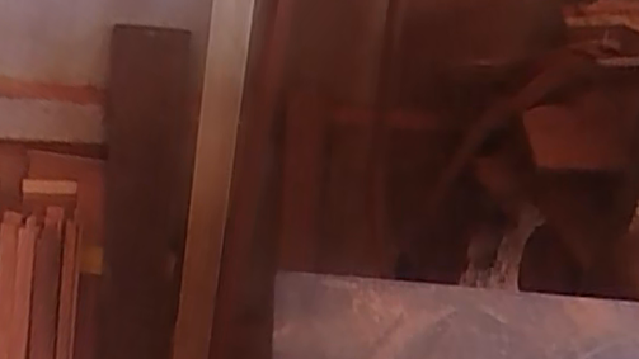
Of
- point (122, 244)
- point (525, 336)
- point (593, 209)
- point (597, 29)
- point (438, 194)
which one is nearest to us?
point (525, 336)

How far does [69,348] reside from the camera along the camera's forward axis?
1.374 metres

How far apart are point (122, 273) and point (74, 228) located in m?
0.171

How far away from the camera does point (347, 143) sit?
1.356 meters

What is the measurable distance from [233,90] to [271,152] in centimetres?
41.5

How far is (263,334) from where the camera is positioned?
1610 mm

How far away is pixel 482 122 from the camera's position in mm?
1213

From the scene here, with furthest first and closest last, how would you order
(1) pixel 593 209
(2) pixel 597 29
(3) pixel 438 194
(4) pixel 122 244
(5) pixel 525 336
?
(4) pixel 122 244 → (3) pixel 438 194 → (2) pixel 597 29 → (1) pixel 593 209 → (5) pixel 525 336

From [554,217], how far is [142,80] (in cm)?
73.0

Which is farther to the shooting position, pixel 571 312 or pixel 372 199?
pixel 372 199

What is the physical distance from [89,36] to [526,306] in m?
1.084

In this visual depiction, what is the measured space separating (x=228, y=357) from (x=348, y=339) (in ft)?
3.964

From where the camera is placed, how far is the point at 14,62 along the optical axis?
54.84 inches

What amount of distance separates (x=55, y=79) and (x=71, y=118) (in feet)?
0.246

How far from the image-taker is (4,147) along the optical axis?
1.394 metres

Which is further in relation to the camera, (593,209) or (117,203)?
(117,203)

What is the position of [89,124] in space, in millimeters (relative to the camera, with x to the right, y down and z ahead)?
(-417, -99, 1422)

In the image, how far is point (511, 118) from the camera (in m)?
1.170

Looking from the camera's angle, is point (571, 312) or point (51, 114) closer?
point (571, 312)

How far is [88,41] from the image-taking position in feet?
4.593

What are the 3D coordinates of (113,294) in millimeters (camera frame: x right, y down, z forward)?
(-394, 222, 1501)

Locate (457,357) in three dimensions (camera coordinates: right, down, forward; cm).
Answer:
(8.0, 10.3, 46.3)

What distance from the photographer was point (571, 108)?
46.13 inches
